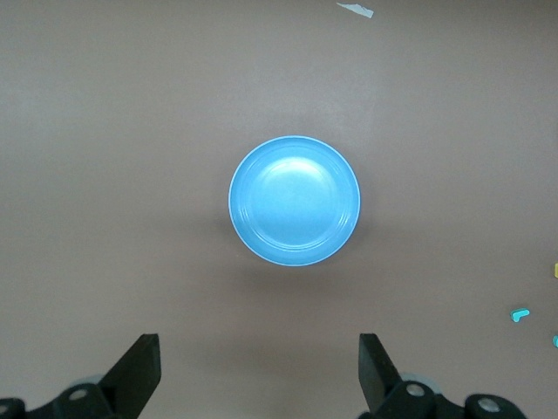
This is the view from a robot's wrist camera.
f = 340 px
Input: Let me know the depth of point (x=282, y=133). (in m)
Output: 0.518 metres
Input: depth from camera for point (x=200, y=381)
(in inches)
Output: 23.4 inches
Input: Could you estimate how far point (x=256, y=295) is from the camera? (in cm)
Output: 56.0 centimetres
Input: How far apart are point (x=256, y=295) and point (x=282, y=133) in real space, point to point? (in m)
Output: 0.266 metres
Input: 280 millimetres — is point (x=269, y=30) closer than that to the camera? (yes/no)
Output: No
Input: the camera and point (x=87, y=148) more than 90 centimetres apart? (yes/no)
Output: No
